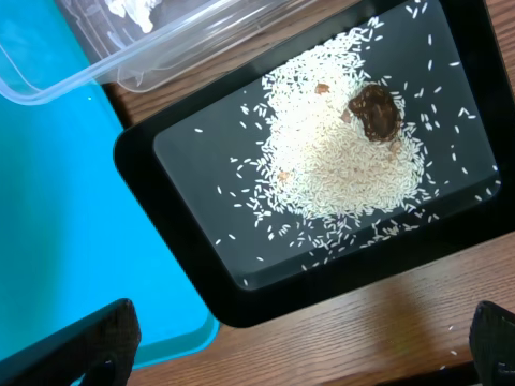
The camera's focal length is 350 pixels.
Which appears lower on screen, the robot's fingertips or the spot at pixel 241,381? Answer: In the 2D image, the spot at pixel 241,381 appears lower than the robot's fingertips.
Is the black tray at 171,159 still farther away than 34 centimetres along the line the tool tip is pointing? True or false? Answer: False
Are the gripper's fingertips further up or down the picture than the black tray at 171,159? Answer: In the picture, the gripper's fingertips appear further down.
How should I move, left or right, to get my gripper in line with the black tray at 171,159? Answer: From what I can see, left.
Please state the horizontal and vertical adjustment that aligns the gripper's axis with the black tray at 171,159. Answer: The gripper should go 11.2 centimetres left and 2.5 centimetres down.
